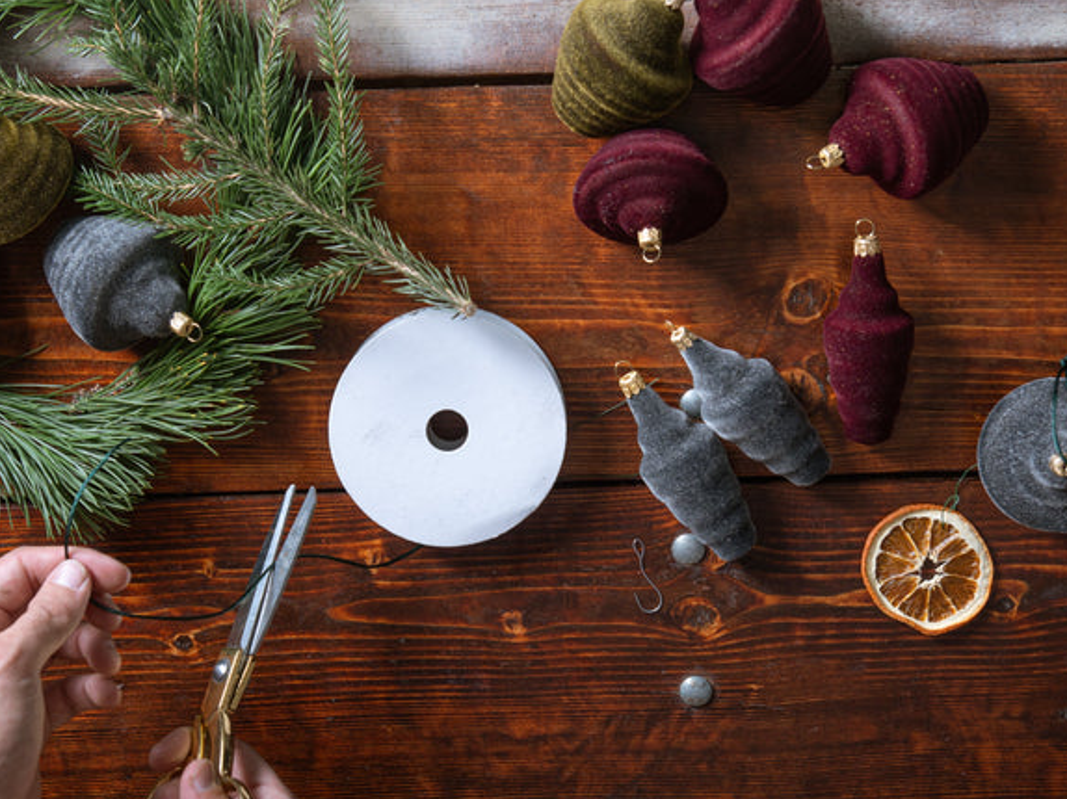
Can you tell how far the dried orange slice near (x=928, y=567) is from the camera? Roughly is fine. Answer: 62 centimetres
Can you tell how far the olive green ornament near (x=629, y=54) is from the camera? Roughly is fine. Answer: 57 centimetres
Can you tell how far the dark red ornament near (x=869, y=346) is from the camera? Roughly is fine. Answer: 58 centimetres
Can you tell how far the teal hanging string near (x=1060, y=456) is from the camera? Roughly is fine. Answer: 58 centimetres
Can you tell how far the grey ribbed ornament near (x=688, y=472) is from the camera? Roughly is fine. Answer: 59 centimetres
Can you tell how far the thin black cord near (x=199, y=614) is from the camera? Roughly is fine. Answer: 64 centimetres
